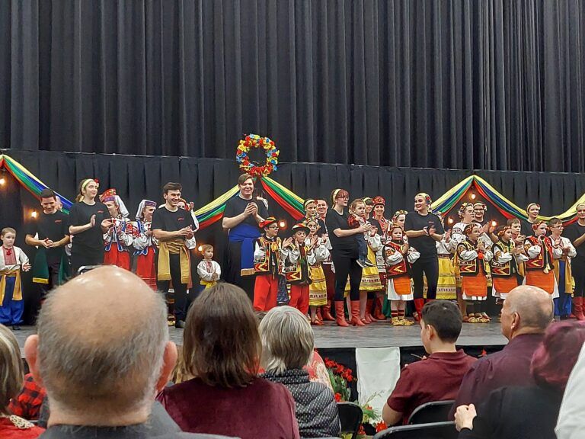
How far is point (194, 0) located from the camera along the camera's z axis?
1070 cm

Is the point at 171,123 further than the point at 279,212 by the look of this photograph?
Yes

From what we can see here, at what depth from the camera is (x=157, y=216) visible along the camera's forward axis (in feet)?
26.6

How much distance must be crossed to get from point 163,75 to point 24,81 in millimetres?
2047

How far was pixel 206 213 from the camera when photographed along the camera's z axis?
8.53 m

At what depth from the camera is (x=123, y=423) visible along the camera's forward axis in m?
1.01

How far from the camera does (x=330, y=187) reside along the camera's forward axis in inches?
361

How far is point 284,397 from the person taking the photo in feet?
6.26

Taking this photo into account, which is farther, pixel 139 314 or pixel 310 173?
pixel 310 173

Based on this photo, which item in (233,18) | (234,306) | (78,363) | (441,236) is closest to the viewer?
(78,363)

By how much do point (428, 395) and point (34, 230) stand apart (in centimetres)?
602

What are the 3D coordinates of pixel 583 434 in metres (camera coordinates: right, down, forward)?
(0.49, 0.36, 1.14)

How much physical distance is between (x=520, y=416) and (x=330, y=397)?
67 centimetres

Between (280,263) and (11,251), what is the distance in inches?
121

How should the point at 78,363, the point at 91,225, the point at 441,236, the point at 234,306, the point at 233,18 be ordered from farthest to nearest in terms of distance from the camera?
the point at 233,18 > the point at 441,236 > the point at 91,225 > the point at 234,306 > the point at 78,363

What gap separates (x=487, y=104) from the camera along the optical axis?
12.4 meters

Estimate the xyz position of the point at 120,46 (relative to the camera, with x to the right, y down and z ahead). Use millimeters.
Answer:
(-2582, -2605, 10227)

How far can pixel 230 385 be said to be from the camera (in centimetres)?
188

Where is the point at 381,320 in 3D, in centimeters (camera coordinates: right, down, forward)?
(120, 137, 923)

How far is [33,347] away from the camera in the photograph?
1.08 metres

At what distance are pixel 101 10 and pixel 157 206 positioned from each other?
144 inches

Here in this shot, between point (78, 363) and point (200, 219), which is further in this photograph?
point (200, 219)

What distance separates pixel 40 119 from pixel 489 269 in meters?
6.73
